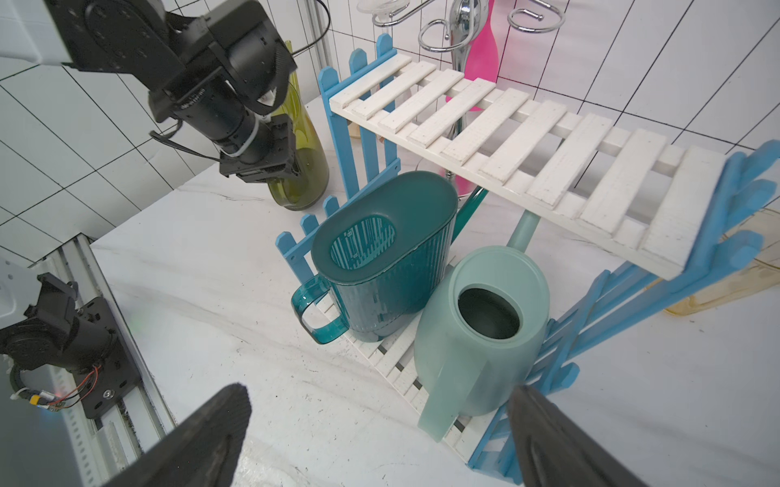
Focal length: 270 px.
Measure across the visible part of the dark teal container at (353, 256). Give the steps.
Real size ~ 17.9 cm
Opposite edges: (297, 314), (454, 216)
Size in the image = sqrt((454 - 297)**2 + (314 - 216)**2) = 185 px
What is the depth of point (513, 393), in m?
0.096
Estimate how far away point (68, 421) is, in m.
0.389
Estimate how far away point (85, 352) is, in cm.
39.8
